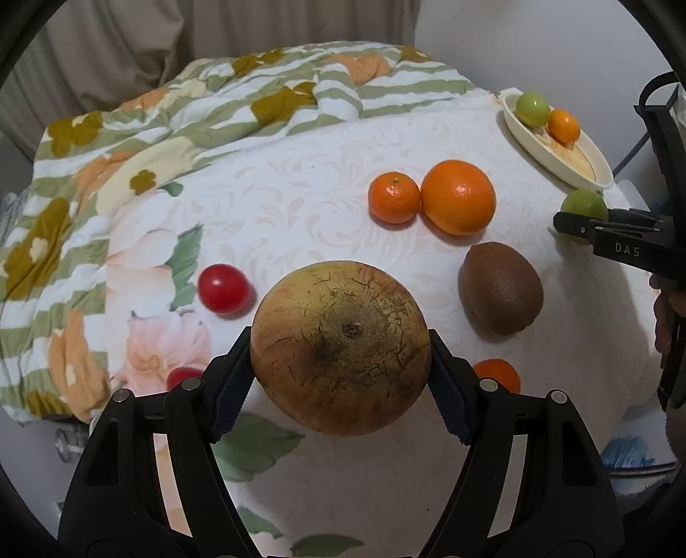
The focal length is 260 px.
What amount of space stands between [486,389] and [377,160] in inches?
7.95

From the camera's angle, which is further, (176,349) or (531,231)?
(531,231)

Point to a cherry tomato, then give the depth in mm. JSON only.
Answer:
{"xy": [222, 288], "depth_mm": 138}

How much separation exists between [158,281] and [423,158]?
9.78 inches

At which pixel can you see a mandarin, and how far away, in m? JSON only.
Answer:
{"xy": [393, 198], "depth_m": 0.167}

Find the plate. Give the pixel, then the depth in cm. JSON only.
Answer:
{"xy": [540, 150], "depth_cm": 21.2}

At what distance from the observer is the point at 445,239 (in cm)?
18.3

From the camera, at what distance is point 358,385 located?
0.235ft

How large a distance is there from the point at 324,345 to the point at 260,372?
26 mm

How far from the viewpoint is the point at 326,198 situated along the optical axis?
199 mm

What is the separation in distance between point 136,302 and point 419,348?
19.4 centimetres

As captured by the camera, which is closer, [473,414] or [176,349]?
[473,414]

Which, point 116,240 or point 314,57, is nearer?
point 116,240

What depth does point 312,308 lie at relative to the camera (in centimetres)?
8.3

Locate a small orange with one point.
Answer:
(497, 374)

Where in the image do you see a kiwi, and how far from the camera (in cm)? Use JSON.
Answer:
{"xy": [499, 288], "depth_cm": 12.7}

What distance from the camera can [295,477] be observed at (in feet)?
0.360

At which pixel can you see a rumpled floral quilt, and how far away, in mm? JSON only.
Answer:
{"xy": [128, 150], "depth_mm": 490}

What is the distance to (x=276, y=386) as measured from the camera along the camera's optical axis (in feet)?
0.245

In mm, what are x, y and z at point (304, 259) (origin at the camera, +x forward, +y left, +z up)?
(174, 25, 2)

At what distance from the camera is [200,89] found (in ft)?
2.117

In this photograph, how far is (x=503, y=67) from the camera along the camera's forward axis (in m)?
0.652

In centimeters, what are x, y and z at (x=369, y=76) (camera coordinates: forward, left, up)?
(67.2, -8.7, 58.0)
